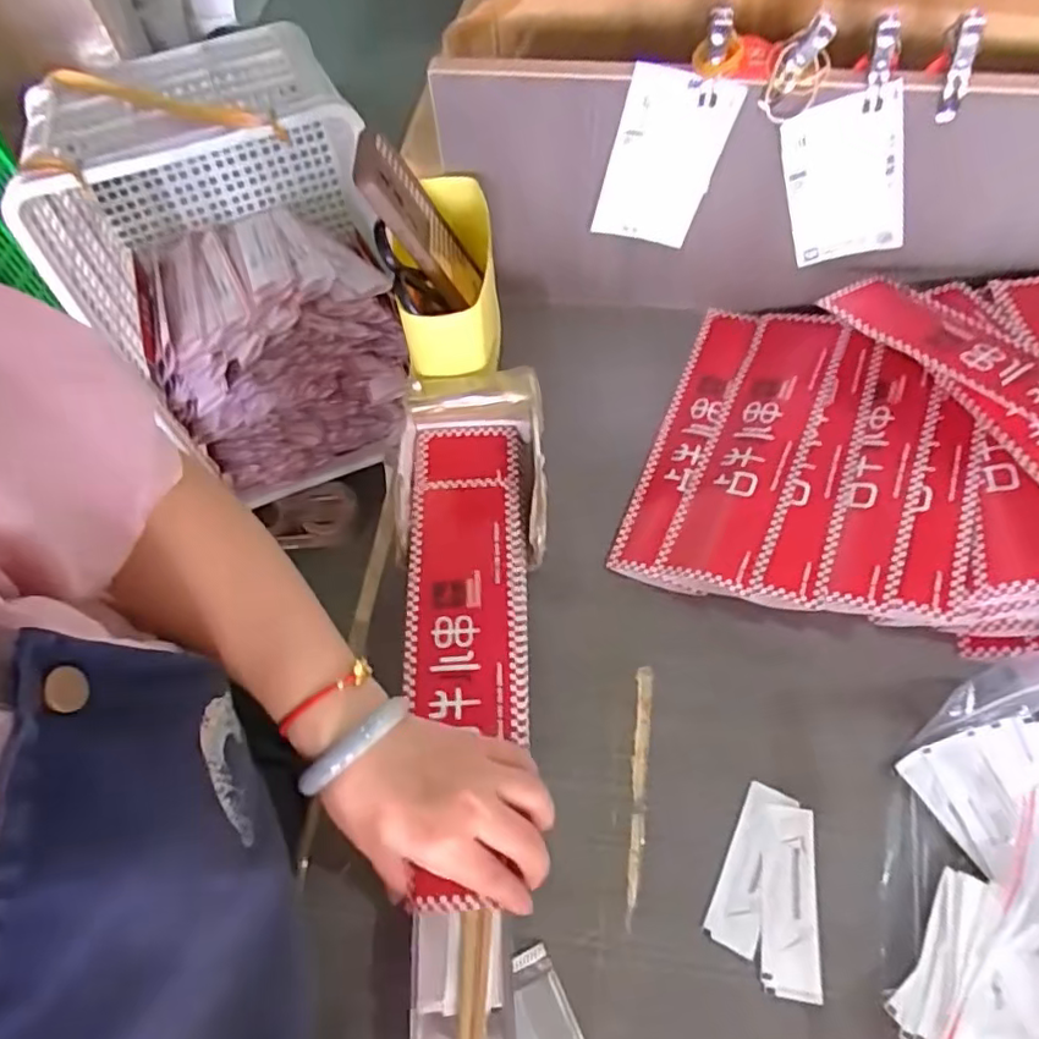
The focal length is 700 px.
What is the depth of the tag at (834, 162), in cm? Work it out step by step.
Edge pixels: (841, 96), (841, 258)
Real span: about 11.9 cm
Span in pixels = 258 - 96 = 162 px
Distance from the camera = focal length * real span / span in pixels = 700 * 11.9 / 162 = 51.4 cm
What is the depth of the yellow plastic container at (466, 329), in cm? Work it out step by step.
Edge pixels: (434, 177), (457, 377)
Real span: about 15.6 cm
Span in pixels = sqrt((457 - 434)^2 + (377 - 177)^2) = 201 px
Distance from the camera = focal length * real span / span in pixels = 700 * 15.6 / 201 = 54.3 cm
